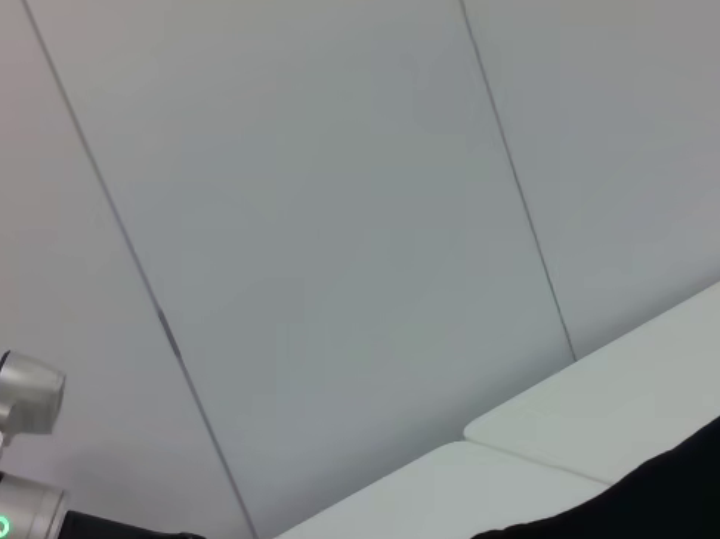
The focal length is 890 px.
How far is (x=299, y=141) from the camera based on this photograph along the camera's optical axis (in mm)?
829

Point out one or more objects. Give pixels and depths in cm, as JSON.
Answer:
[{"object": "grey panelled wall", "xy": [342, 169], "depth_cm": 84.7}]

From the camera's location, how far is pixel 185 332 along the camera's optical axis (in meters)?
0.805

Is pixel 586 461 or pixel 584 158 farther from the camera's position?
pixel 584 158

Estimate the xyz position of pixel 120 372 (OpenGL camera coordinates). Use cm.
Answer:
(-20.9, -9.1, -78.6)

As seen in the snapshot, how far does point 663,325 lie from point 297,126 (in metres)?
0.434

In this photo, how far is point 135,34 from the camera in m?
0.766

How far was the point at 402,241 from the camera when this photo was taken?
87.9 centimetres

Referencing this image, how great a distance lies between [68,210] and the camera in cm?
75.8

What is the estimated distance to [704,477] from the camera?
613 millimetres

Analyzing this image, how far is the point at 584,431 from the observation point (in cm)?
76.2

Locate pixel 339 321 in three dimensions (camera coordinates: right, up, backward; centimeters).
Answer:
(-2.0, -5.0, -86.0)

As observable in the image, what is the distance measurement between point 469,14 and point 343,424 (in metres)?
0.418

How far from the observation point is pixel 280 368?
841 millimetres

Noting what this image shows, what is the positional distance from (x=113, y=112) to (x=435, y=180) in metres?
0.309

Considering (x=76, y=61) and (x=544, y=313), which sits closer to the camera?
(x=76, y=61)

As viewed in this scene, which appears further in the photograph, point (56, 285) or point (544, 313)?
point (544, 313)

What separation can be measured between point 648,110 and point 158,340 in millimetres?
570
